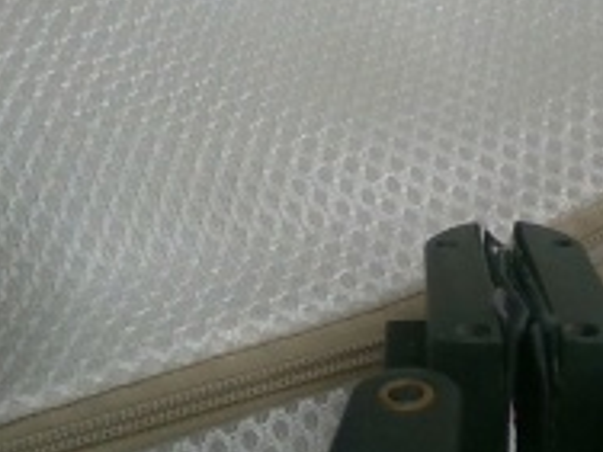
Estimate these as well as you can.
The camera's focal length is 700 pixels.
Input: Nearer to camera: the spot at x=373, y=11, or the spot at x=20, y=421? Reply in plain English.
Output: Closer: the spot at x=20, y=421
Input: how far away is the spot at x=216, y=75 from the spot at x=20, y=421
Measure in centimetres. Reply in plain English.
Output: Roughly 6.9 cm.
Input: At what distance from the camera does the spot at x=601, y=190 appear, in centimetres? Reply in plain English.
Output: 12.3 cm or so.
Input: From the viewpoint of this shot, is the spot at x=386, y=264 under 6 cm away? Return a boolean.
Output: false
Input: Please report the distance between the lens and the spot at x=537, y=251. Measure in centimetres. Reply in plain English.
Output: Close to 8.7 cm.
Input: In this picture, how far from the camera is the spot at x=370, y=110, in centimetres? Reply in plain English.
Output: Somewhere near 13.5 cm.
